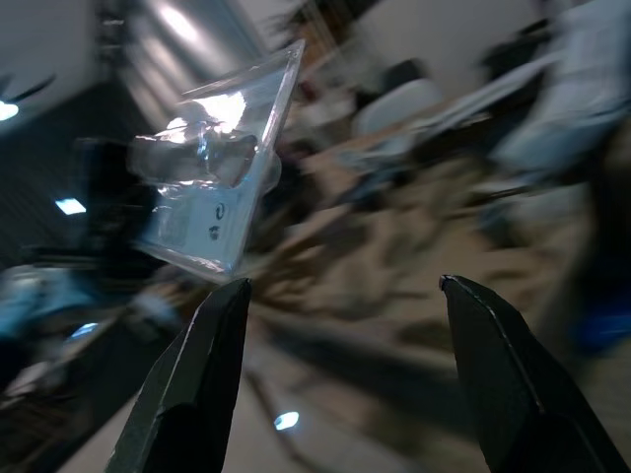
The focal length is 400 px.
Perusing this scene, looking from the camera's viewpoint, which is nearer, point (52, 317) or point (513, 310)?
point (513, 310)

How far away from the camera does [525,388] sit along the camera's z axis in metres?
0.066

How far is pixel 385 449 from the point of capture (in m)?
0.187

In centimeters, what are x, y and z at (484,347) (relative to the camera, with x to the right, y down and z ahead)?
(3.5, 2.4, 8.2)

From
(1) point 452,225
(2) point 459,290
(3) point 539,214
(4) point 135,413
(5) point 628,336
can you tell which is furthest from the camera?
(1) point 452,225

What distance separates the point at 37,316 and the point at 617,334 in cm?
37.8

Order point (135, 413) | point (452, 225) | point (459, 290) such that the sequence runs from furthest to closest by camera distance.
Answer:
point (452, 225)
point (459, 290)
point (135, 413)

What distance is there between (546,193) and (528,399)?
0.568 feet

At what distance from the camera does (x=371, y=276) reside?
30.0cm

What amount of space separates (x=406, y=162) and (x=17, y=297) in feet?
1.178

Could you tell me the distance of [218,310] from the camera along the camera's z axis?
0.085 metres

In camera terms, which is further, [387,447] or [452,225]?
[452,225]

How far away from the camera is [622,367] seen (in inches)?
5.85

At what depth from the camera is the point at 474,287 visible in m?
0.095

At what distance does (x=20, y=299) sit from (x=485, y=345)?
1.191 feet

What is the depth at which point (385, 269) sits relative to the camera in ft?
0.975

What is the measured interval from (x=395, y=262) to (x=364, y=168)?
0.501 feet

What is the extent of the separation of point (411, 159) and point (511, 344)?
1.084 ft

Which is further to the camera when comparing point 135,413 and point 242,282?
point 242,282

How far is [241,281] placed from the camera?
0.105 m

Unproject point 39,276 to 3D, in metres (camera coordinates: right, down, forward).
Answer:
(-0.223, 0.036, 0.318)

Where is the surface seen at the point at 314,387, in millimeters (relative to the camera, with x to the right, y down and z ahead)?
(-2, 101, 257)

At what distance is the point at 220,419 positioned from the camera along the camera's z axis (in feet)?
0.244
